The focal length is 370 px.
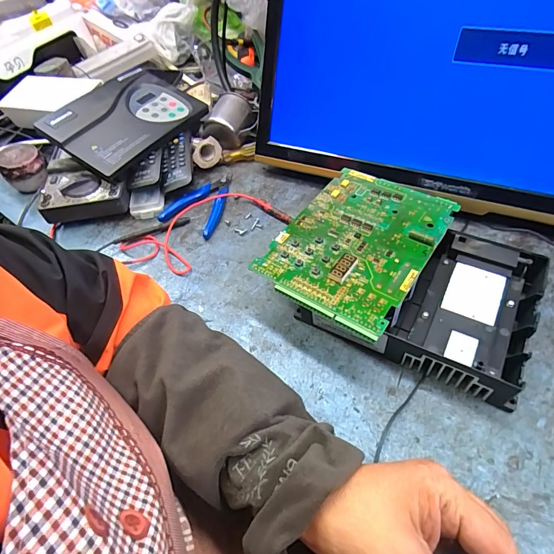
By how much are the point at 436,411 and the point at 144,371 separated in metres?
0.25

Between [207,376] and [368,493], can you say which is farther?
[207,376]

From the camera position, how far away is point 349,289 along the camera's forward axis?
33.8 cm

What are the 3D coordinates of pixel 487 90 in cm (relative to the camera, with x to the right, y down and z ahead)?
(25.3, -22.5, 45.1)

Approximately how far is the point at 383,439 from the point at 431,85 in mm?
546

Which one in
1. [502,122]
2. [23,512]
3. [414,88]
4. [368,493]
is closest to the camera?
[23,512]

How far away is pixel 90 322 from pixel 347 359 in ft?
0.76

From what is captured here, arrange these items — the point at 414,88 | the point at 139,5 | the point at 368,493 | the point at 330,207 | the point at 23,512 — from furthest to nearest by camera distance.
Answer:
the point at 139,5 → the point at 414,88 → the point at 330,207 → the point at 368,493 → the point at 23,512

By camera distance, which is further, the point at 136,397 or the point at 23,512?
the point at 136,397

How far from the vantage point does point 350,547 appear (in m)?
0.21

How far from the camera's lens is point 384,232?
0.38 m

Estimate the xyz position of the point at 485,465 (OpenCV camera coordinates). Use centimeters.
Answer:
(16.8, 15.1, 30.1)

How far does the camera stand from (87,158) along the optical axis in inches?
19.47

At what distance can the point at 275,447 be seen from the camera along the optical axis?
25.2cm

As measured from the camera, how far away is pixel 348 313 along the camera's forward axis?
1.052 feet

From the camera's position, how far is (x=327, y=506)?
22.3cm

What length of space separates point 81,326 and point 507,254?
0.39 metres

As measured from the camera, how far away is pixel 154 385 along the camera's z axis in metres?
0.28

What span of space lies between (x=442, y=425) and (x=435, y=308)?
0.10 metres

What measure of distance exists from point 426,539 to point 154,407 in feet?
0.65

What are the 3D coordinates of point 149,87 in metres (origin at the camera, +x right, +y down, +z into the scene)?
(-0.199, -0.296, 0.584)

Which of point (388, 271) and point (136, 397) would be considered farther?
point (388, 271)

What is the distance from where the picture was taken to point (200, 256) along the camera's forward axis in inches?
18.40
